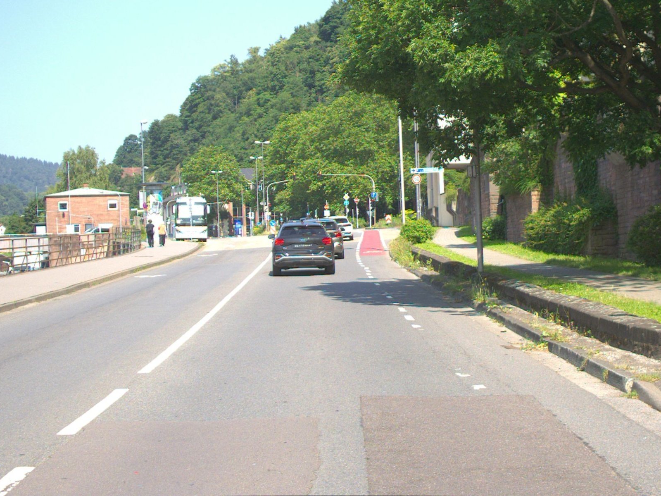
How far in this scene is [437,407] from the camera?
1160 centimetres

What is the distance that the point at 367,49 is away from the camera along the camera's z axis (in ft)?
90.6

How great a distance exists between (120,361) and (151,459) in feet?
23.3

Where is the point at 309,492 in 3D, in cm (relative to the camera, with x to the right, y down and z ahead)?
(-12, 136, 794)

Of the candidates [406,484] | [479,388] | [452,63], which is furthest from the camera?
[452,63]

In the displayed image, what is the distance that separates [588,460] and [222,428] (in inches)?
112

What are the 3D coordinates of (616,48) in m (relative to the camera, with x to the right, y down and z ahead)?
(5.89, -4.09, 29.11)

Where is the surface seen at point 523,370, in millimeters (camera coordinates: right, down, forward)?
(1999, 1258, 14683)

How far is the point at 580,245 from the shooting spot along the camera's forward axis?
40.0 m

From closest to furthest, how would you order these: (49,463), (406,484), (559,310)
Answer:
(406,484), (49,463), (559,310)

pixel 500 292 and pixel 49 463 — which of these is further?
pixel 500 292

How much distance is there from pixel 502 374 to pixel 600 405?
2413 mm

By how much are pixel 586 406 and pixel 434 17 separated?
12.0 m

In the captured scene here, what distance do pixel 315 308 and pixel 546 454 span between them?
16280mm

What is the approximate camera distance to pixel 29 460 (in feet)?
30.3

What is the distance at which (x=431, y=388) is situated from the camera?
43.1 feet

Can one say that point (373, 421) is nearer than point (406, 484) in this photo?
No

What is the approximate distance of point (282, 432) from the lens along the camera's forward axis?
10238 millimetres

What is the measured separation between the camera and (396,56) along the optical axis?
2474cm

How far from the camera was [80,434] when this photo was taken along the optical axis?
33.7 feet

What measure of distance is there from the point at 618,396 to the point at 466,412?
198 centimetres

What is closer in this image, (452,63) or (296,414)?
(296,414)

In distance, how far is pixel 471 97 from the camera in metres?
24.3
